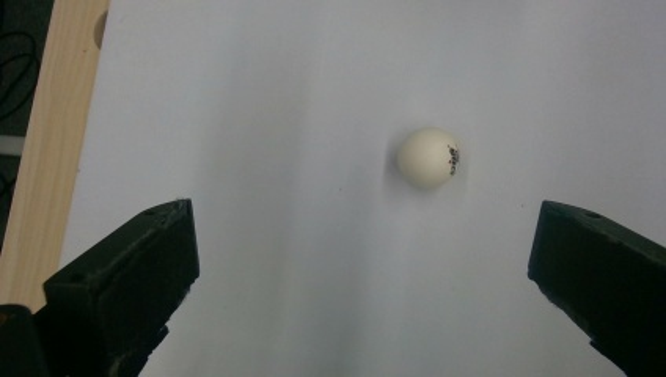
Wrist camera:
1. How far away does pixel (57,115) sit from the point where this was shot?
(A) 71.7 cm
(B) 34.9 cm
(B) 34.9 cm
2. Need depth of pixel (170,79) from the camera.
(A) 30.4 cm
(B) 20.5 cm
(A) 30.4 cm
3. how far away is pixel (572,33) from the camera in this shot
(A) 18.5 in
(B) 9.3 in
(B) 9.3 in
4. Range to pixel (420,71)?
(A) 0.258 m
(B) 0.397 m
(A) 0.258 m
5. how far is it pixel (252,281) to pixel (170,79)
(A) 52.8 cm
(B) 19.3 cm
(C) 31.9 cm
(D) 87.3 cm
(B) 19.3 cm
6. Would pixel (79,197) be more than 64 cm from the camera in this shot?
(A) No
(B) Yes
(A) No
